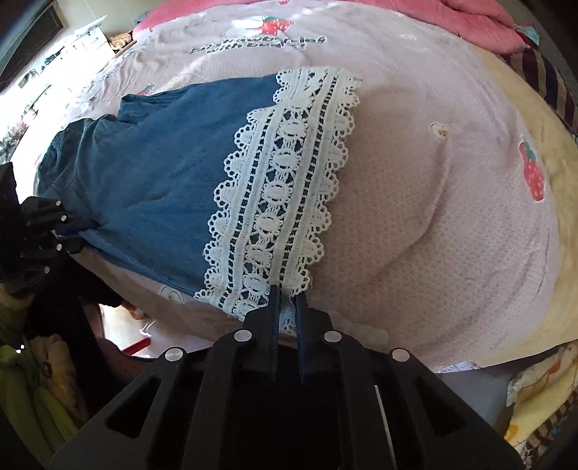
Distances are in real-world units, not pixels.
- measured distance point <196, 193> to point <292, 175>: 72 millimeters
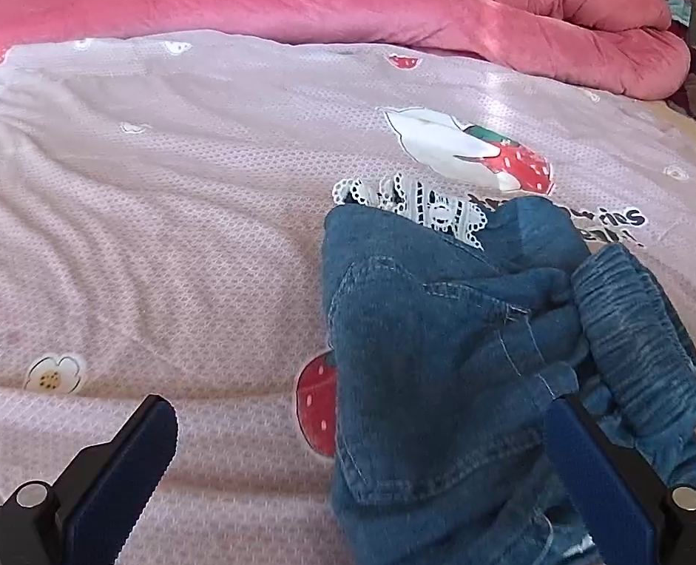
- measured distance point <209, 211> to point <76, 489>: 239 millimeters
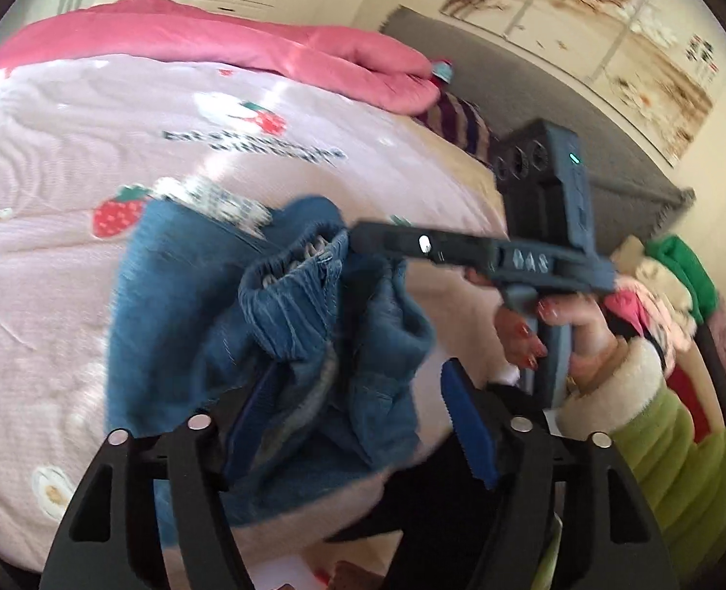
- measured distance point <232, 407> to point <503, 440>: 79 millimeters
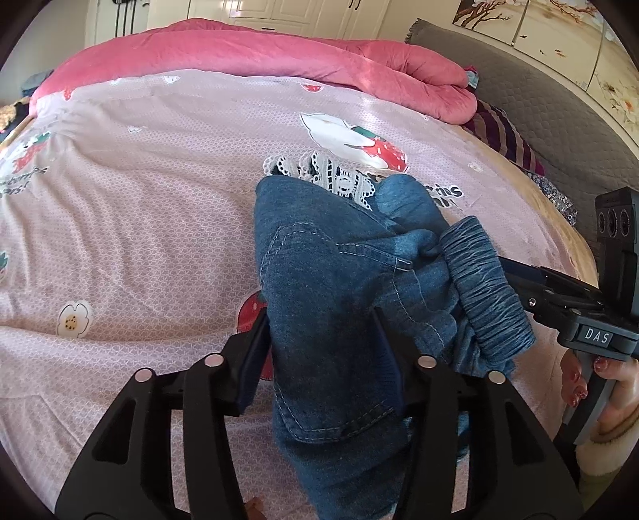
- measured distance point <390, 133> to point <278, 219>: 338 millimeters
